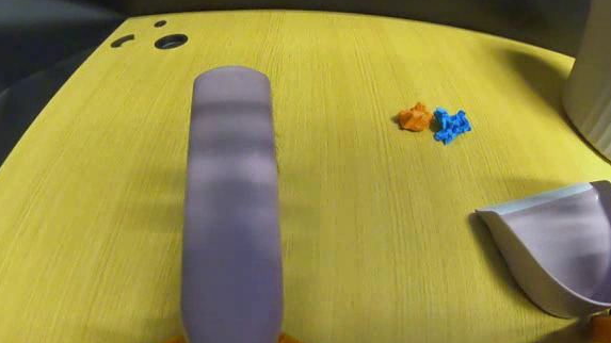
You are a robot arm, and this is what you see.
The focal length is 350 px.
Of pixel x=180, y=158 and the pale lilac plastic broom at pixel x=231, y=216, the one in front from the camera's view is the pale lilac plastic broom at pixel x=231, y=216.
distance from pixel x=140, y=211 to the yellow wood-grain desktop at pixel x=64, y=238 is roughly 76 millimeters
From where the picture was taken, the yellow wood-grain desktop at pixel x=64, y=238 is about 234 millimeters away.
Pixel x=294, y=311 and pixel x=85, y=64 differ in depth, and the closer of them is pixel x=294, y=311.
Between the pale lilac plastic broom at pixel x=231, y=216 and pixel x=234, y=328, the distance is 43 millimeters.
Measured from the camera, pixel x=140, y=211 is 264 millimeters away.
